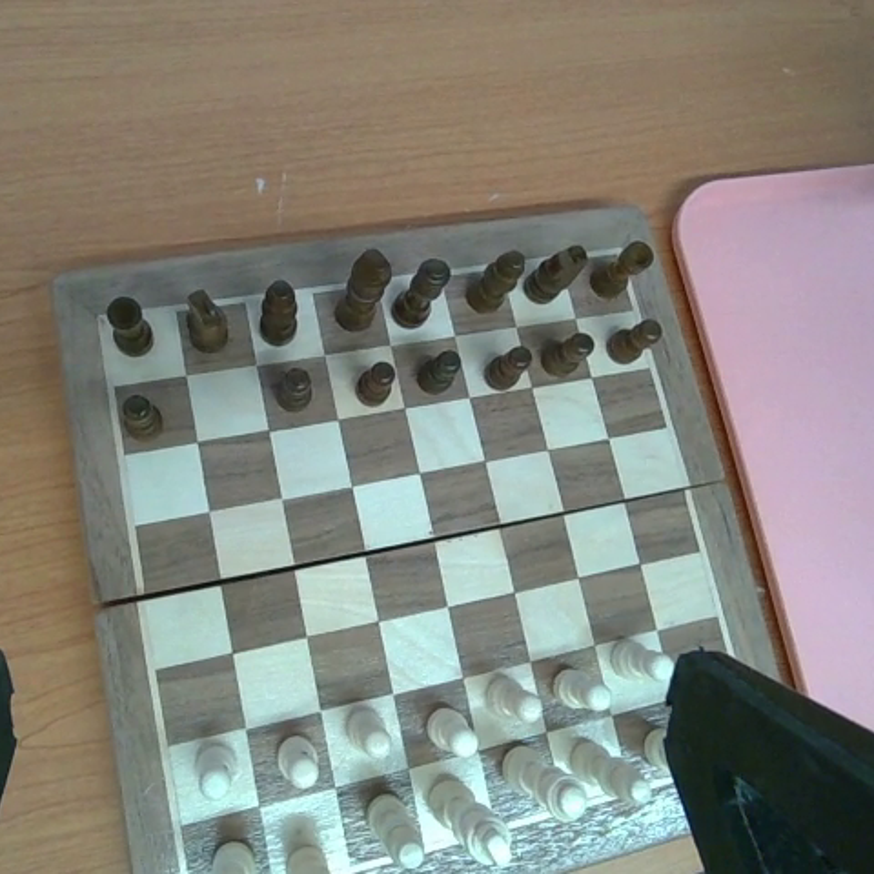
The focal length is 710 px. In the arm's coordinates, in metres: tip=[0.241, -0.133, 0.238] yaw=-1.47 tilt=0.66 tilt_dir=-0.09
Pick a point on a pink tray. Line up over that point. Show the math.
Pink tray: at (802, 263)
Going straight down, the gripper lands at: (268, 630)
Offset right in the picture ~ 0.290 m
Offset up in the picture ~ 0.194 m
Picture right, in the arm's axes = (cos(yaw), sin(yaw)) = (cos(-1.47), sin(-1.47)) = (0.101, -0.995)
Picture up, in the arm's axes = (-sin(yaw), cos(yaw)) = (0.995, 0.101)
Move = offset right * picture right + offset up * picture up = 0.290 * (0.101, -0.995) + 0.194 * (0.995, 0.101) = (0.222, -0.269) m
Goal = tip + move = (0.241, -0.133) + (0.222, -0.269) = (0.463, -0.402) m
Length of the move = sqrt(0.222**2 + (-0.269)**2) = 0.349 m
Lined up already (within 0.02 m)? 0.349 >= 0.02, so no
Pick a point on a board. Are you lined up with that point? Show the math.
Board: at (339, 554)
Going straight down, the gripper lands at: (268, 630)
Offset right in the picture ~ 0.029 m
Offset up in the picture ~ 0.031 m
Picture right, in the arm's axes = (cos(yaw), sin(yaw)) = (cos(-1.47), sin(-1.47)) = (0.101, -0.995)
Picture up, in the arm's axes = (-sin(yaw), cos(yaw)) = (0.995, 0.101)
Move = offset right * picture right + offset up * picture up = 0.029 * (0.101, -0.995) + 0.031 * (0.995, 0.101) = (0.034, -0.026) m
Goal = tip + move = (0.241, -0.133) + (0.034, -0.026) = (0.275, -0.159) m
Length of the move = sqrt(0.034**2 + (-0.026)**2) = 0.043 m
Lined up (within 0.02 m)? 0.043 >= 0.02, so no
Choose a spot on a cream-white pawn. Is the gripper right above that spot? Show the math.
Cream-white pawn: at (590, 763)
Going straight down, the gripper lands at: (268, 630)
Offset right in the picture ~ 0.130 m
Offset up in the picture ~ -0.052 m
Picture right, in the arm's axes = (cos(yaw), sin(yaw)) = (cos(-1.47), sin(-1.47)) = (0.101, -0.995)
Picture up, in the arm's axes = (-sin(yaw), cos(yaw)) = (0.995, 0.101)
Move = offset right * picture right + offset up * picture up = 0.130 * (0.101, -0.995) + (-0.052) * (0.995, 0.101) = (-0.039, -0.135) m
Goal = tip + move = (0.241, -0.133) + (-0.039, -0.135) = (0.202, -0.268) m
Length of the move = sqrt((-0.039)**2 + (-0.135)**2) = 0.141 m
Lined up (within 0.02 m)? 0.141 >= 0.02, so no
